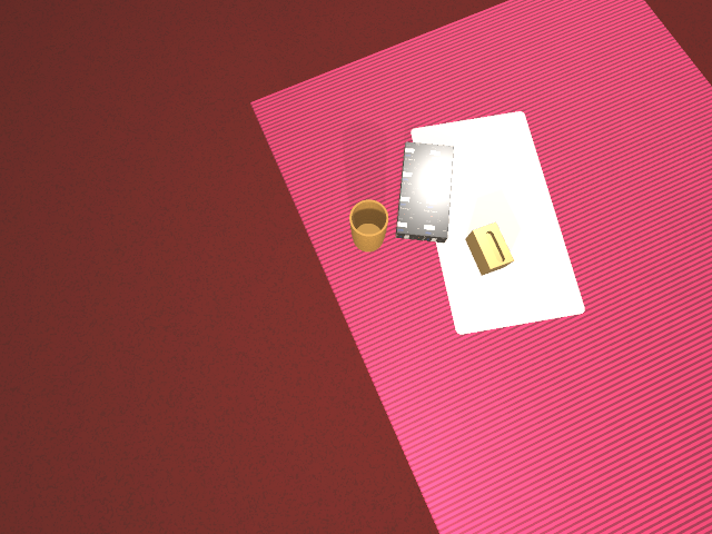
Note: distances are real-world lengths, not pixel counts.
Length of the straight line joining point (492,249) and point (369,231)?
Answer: 0.24 metres
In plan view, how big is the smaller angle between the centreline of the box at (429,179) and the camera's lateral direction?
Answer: 83°
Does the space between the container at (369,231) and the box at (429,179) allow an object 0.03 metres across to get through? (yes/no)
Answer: no
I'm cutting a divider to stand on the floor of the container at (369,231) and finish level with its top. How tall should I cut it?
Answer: 0.11 metres
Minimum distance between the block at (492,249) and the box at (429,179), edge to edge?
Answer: 0.04 metres
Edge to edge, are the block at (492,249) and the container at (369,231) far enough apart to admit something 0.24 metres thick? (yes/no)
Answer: no
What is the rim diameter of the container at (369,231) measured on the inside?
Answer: 0.06 metres
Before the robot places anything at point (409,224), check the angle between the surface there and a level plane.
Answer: 0°
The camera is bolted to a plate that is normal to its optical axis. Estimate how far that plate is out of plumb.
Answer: 76°
